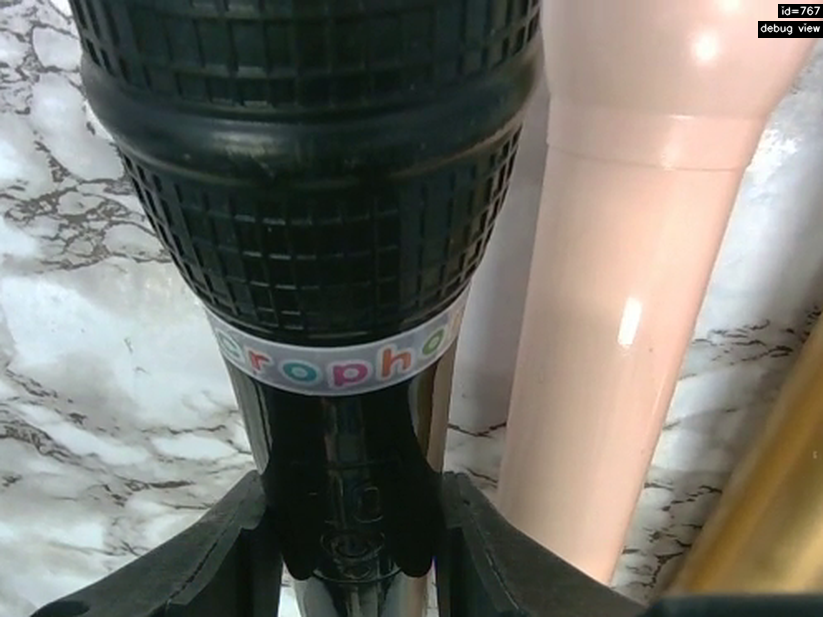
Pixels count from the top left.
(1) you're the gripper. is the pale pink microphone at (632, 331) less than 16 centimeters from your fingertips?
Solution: Yes
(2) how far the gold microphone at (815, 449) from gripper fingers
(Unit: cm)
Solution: ~9.9 centimeters
